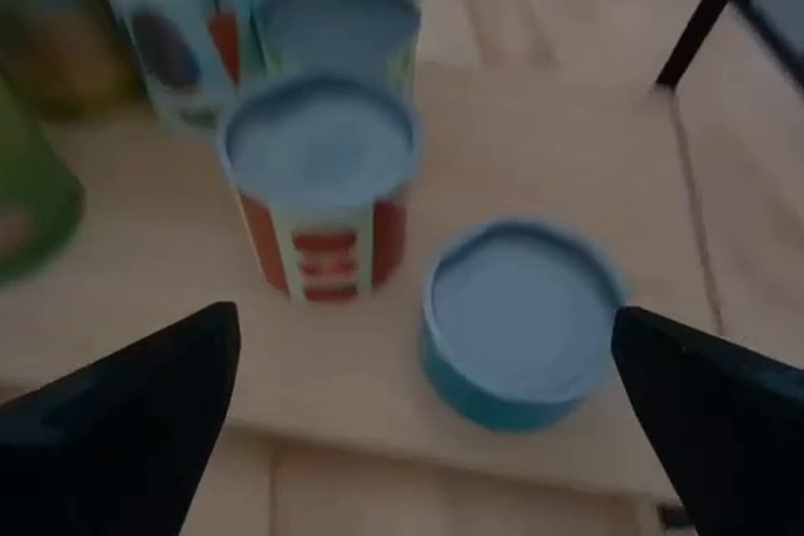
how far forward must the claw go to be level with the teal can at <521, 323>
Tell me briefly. Approximately 2.5 inches.
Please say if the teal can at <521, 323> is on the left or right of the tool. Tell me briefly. Right.
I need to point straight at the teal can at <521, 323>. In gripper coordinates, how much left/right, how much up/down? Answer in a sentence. Move the gripper 1.3 inches right and 1.2 inches down.
